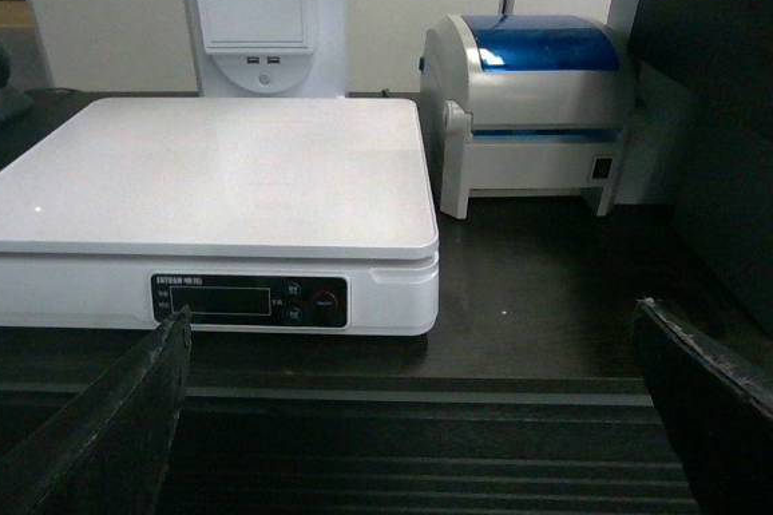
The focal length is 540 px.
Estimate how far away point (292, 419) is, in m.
0.38
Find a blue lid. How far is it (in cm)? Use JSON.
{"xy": [587, 46], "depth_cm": 48.7}
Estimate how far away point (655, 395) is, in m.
0.09
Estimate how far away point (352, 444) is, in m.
0.39
